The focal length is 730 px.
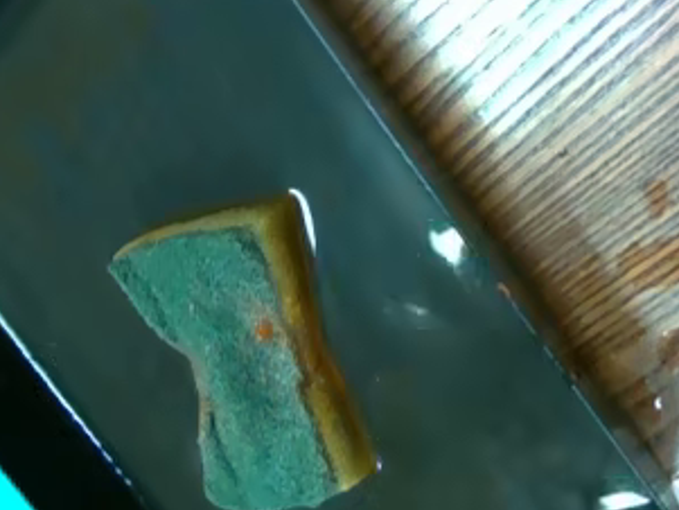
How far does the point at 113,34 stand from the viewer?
22.6 centimetres

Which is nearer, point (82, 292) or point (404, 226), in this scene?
point (404, 226)

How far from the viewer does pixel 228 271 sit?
0.210 meters

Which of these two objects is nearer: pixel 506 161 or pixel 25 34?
pixel 506 161

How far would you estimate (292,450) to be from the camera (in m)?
0.221

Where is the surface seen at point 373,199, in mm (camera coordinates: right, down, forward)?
(10, -16, 213)

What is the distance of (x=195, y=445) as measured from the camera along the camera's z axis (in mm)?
264

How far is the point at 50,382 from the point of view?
0.276m

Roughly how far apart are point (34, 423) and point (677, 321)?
0.721ft

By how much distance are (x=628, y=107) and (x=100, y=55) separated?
155 millimetres

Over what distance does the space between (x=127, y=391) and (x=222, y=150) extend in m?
0.101

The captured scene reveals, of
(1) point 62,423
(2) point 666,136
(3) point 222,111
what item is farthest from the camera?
(1) point 62,423

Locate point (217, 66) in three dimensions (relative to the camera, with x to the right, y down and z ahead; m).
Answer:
(-0.036, -0.055, 0.217)

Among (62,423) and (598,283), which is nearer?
(598,283)

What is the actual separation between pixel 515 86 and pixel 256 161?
0.256ft

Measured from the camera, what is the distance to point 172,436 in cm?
26.6

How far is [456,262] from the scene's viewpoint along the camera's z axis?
21.1cm

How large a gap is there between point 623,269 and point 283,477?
0.117 meters

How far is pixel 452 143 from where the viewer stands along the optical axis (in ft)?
0.672

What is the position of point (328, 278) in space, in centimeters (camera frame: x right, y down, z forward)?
(-0.3, 0.7, 22.6)

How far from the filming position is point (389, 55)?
0.204m

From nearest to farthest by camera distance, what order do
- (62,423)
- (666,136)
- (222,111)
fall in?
1. (666,136)
2. (222,111)
3. (62,423)

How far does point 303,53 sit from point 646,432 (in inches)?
5.78
